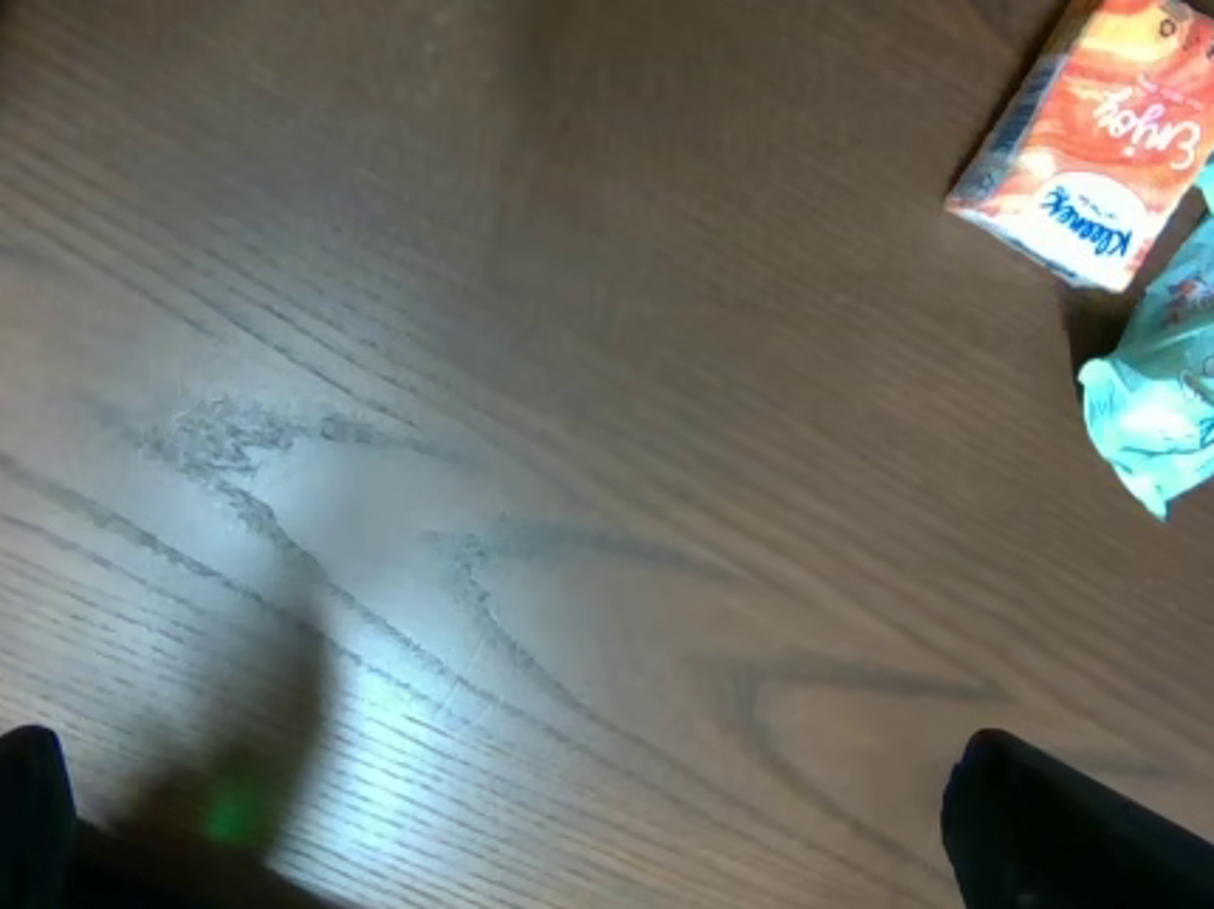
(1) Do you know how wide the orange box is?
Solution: ~5.4 cm
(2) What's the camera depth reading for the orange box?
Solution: ~25.2 cm
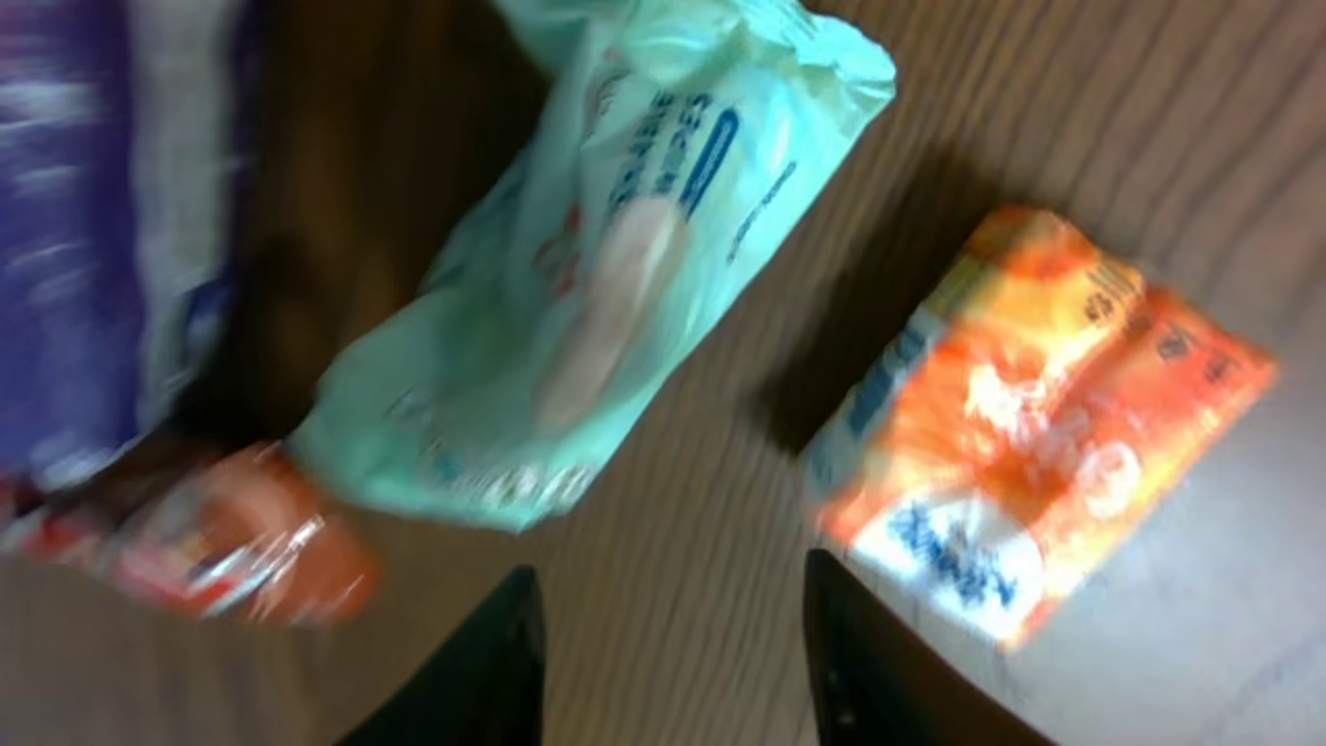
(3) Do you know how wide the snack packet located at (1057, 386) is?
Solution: ~5.5 cm
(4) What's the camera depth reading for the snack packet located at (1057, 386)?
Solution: ~12.5 cm
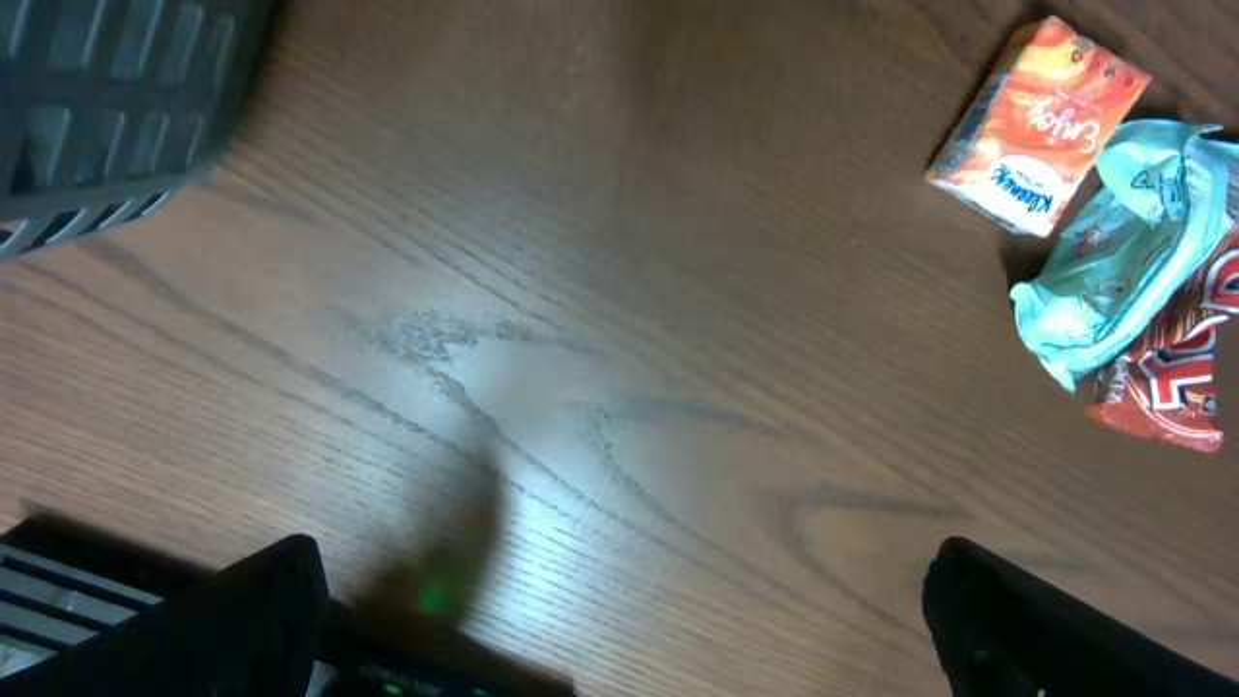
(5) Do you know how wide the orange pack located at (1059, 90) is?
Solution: ~5.4 cm
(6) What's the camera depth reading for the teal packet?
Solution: ~26.8 cm
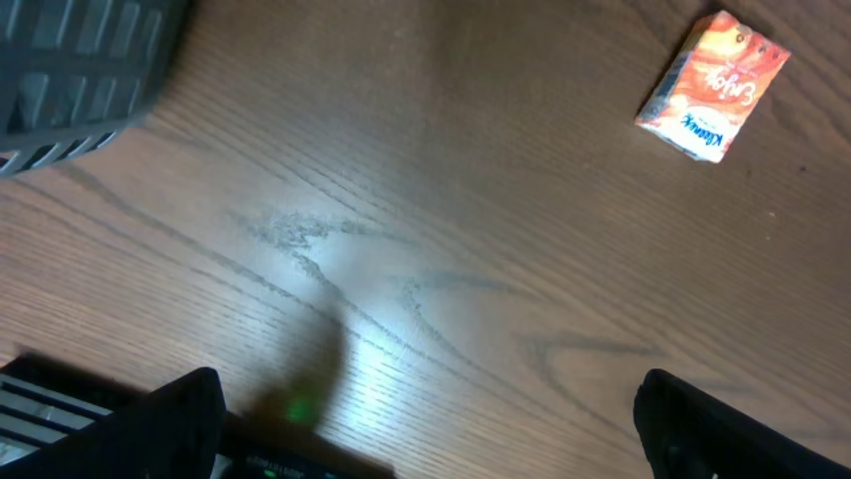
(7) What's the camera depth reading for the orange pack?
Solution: ~25.1 cm
